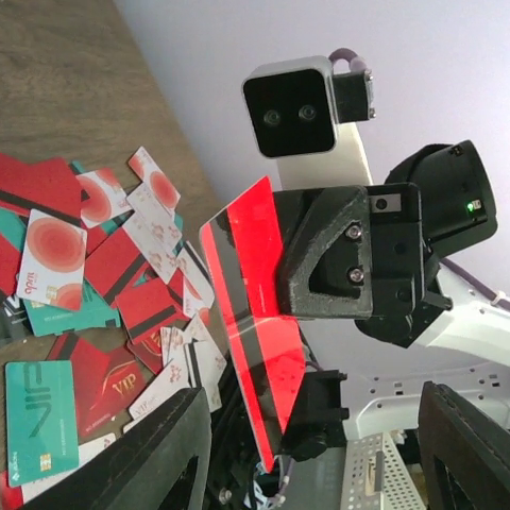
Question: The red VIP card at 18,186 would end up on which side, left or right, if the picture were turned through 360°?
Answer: left

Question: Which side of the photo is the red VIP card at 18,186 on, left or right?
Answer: left

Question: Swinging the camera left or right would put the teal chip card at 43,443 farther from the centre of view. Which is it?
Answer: right

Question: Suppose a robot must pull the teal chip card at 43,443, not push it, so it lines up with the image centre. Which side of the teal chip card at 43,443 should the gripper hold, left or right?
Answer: right

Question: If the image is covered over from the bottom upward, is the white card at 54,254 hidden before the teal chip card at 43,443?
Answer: no

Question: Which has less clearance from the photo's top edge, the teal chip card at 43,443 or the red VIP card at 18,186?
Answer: the red VIP card

